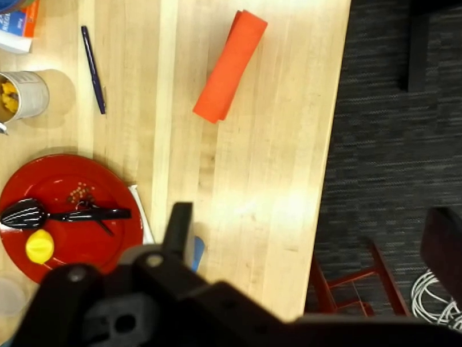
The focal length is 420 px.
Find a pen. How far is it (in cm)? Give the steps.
Pixel: (94, 71)
Opposite edges: (82, 25), (103, 114)
Apparent size = √((103 - 82)² + (114 - 25)²) = 91 px
Real size ≈ 14.2 cm
Depth = focal length · real size / apparent size = 420 · 14.2 / 91 = 65.5 cm
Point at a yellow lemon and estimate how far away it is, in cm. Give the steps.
Pixel: (39, 246)
Opposite edges: (28, 258), (51, 236)
Apparent size = √((51 - 28)² + (258 - 236)²) = 32 px
Real size ≈ 5.3 cm
Depth = focal length · real size / apparent size = 420 · 5.3 / 32 = 69.6 cm
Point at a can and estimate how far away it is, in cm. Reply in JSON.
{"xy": [30, 93], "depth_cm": 65.0}
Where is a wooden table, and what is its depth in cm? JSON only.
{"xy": [261, 156], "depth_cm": 69.9}
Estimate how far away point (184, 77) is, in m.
0.678
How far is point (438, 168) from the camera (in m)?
1.698
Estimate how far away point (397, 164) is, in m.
1.701
